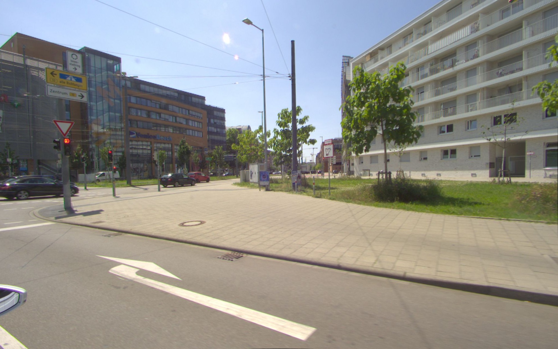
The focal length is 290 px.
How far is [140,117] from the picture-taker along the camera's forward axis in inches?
3123

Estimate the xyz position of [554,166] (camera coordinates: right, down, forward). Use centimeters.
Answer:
(2526, -115, 2624)

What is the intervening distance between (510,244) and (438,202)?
5.23m

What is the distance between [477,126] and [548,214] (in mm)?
29499

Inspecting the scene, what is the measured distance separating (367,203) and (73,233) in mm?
9709

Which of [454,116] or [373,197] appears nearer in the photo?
[373,197]

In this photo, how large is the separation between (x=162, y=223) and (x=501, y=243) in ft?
27.5

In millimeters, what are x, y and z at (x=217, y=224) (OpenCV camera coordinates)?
(-1748, 1215, 8049)

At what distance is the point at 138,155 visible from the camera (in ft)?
259

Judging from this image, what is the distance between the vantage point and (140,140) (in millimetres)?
79562

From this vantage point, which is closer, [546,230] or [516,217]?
[546,230]

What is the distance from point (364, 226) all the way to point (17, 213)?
13955mm

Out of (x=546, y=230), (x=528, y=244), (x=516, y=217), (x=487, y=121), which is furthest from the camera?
(x=487, y=121)

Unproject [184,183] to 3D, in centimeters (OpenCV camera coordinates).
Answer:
(-1051, 43, 3151)

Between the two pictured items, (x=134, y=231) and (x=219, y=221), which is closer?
(x=134, y=231)

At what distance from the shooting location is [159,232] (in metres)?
7.39

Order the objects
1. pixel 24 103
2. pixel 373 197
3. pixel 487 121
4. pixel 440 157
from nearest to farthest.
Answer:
pixel 373 197 < pixel 487 121 < pixel 440 157 < pixel 24 103

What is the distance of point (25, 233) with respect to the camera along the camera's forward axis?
25.4 feet

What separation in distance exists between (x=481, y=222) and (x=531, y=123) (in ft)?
92.7

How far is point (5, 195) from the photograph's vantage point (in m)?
17.5

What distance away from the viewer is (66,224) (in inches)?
361

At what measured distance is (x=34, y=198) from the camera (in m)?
18.6

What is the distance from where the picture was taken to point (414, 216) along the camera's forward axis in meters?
8.22
